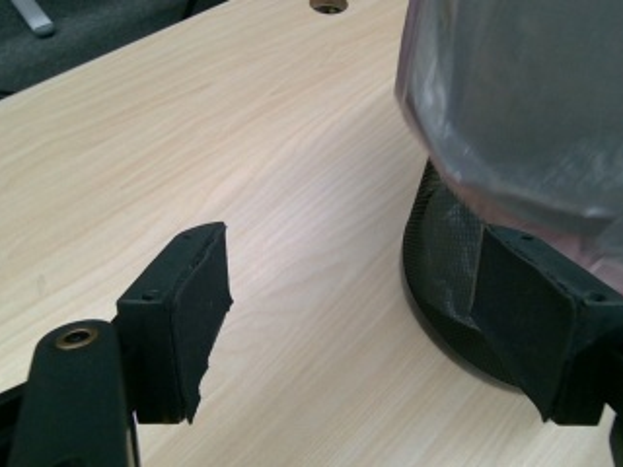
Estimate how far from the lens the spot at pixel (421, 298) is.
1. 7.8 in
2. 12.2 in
2. 12.2 in
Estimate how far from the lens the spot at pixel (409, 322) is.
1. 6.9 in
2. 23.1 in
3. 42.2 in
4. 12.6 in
4. 12.6 in
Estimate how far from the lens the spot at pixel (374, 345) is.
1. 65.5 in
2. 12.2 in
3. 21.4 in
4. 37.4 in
2. 12.2 in
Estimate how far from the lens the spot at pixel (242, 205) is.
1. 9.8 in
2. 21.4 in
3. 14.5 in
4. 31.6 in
3. 14.5 in
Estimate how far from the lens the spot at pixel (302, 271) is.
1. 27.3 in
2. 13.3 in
2. 13.3 in
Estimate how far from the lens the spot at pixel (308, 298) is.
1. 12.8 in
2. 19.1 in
1. 12.8 in
